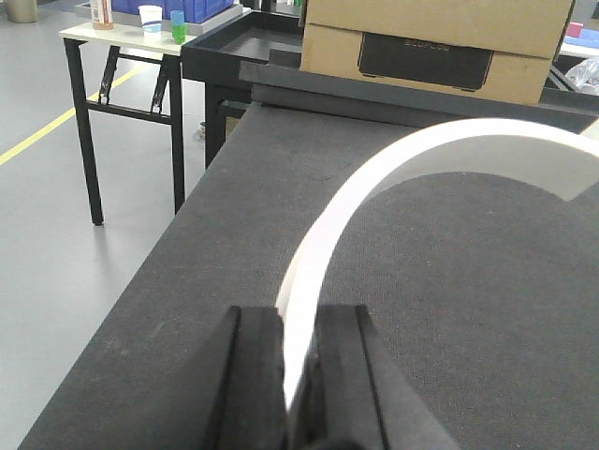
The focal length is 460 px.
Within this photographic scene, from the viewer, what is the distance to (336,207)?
126 mm

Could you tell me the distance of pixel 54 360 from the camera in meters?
1.402

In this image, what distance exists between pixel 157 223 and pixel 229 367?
202.3 centimetres

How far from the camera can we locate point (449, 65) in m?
0.915

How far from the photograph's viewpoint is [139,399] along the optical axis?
38.9 cm

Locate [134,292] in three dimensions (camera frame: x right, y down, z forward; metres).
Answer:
(-0.165, 0.092, 0.499)

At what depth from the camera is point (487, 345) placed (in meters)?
0.473

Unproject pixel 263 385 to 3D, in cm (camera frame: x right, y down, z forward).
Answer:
(-0.4, 3.1, 8.0)

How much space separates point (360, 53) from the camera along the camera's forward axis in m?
0.934

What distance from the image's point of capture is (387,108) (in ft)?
3.143

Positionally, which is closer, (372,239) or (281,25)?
(372,239)

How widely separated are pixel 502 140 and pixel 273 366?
119mm

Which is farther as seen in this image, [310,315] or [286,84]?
[286,84]

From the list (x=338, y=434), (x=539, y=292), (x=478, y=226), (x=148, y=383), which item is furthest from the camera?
(x=478, y=226)

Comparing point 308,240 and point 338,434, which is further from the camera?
point 308,240

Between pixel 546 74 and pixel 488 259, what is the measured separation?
1.632 ft

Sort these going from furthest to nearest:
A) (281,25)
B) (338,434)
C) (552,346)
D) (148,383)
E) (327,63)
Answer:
(281,25) → (327,63) → (552,346) → (148,383) → (338,434)

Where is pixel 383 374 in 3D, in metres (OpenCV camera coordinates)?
(0.017, 0.029, 0.081)

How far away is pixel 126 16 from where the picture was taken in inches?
64.94

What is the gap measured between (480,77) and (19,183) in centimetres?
213.4

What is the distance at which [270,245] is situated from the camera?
1.918 feet

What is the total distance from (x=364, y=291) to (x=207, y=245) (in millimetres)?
200

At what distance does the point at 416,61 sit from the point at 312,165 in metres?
0.338
